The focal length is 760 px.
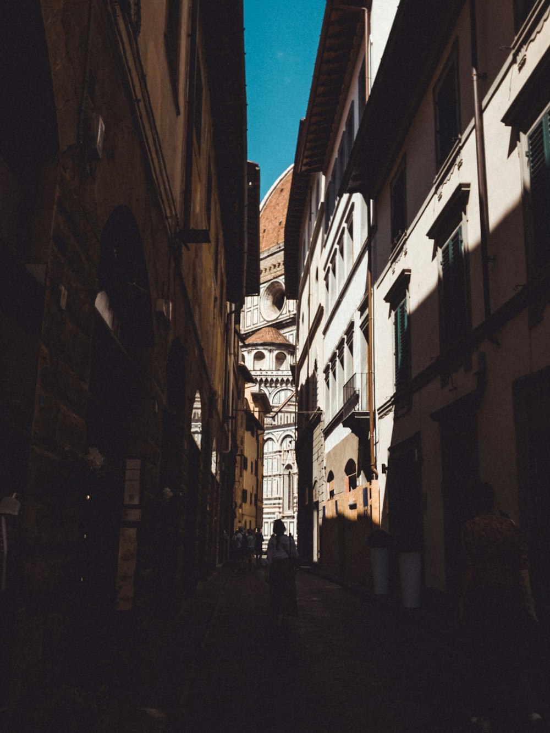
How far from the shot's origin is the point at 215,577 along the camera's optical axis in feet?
66.3

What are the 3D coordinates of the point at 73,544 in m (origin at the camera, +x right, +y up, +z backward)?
(-1.24, -1.09, -4.64)

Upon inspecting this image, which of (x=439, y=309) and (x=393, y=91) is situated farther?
(x=393, y=91)

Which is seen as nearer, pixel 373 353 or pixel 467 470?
pixel 467 470

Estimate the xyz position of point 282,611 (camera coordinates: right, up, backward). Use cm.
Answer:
(11, -331, -1023)

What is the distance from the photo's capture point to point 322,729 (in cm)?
500

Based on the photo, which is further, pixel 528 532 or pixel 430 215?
pixel 430 215

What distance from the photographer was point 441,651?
8.25 meters

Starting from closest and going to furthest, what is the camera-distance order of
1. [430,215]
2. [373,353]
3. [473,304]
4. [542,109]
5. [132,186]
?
[132,186] < [542,109] < [473,304] < [430,215] < [373,353]

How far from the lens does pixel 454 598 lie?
36.1 feet

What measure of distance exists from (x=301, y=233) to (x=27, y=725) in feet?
110

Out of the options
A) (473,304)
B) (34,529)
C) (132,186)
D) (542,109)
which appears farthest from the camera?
(473,304)

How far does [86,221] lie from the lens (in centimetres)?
484

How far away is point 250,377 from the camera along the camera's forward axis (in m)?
48.2

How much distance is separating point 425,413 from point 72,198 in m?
9.47

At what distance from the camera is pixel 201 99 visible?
13.0 metres

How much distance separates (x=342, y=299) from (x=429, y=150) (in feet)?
31.9

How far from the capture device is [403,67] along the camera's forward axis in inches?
571

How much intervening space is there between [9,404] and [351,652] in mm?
5585

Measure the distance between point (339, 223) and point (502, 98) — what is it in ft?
46.1

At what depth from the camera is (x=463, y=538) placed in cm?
546

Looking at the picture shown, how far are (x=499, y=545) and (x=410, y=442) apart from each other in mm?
8612

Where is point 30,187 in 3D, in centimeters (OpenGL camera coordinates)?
(-134, 98, -413)
